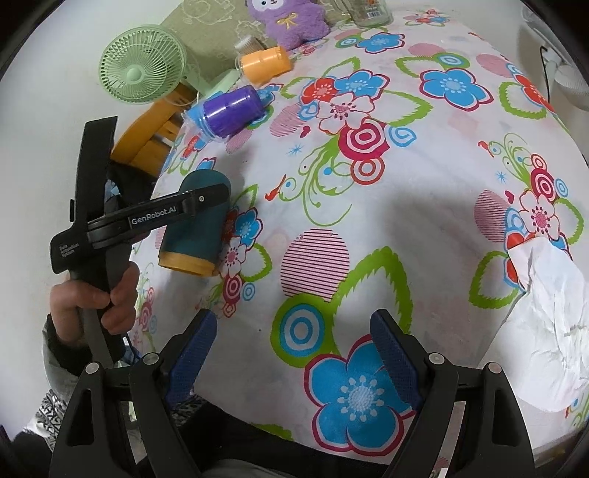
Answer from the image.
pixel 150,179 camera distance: 0.935 meters
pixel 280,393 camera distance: 0.151 meters
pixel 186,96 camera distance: 0.527 meters
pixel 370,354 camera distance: 0.129 meters
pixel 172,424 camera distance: 0.044 meters
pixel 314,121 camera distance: 0.221 meters
